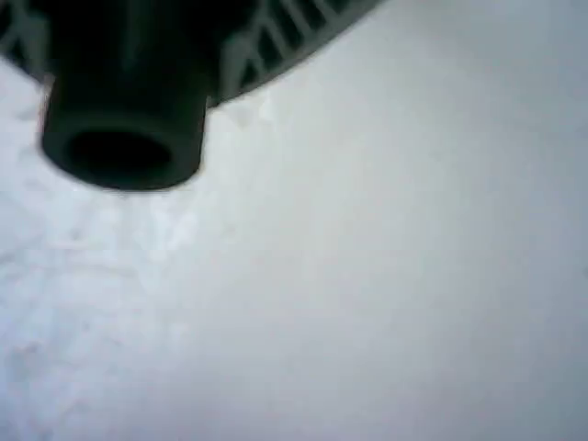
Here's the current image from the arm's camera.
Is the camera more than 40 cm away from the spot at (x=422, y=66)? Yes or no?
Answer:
No
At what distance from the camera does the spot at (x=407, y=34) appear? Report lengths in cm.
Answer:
About 17.7 cm
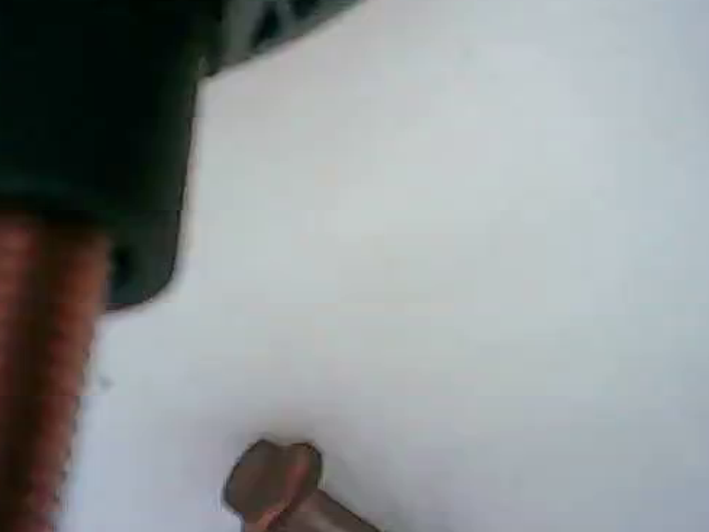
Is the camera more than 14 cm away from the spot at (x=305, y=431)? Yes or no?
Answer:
Yes
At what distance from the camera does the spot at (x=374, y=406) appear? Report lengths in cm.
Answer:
About 22.7 cm
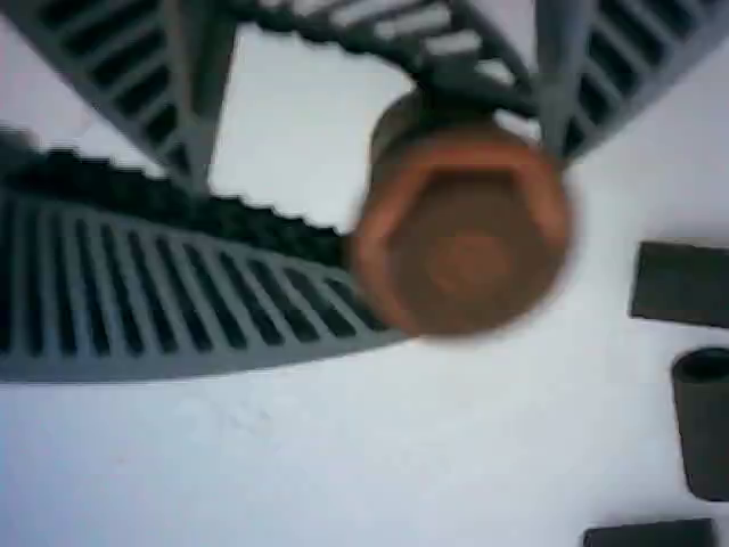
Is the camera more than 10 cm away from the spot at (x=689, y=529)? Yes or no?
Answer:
Yes
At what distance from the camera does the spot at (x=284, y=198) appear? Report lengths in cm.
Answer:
About 30.6 cm
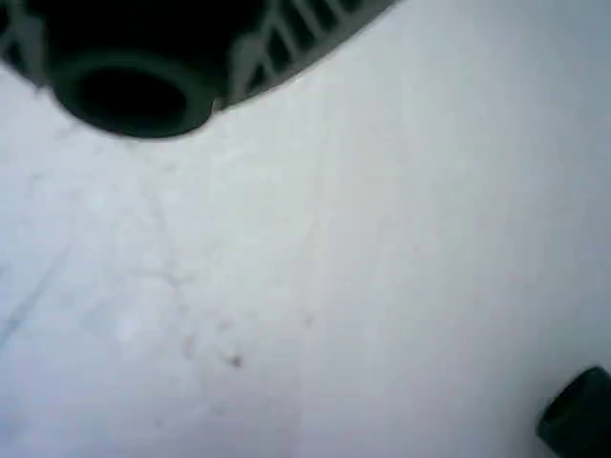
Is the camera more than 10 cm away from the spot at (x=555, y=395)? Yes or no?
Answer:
Yes
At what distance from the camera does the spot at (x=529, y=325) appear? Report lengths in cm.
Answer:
About 22.7 cm
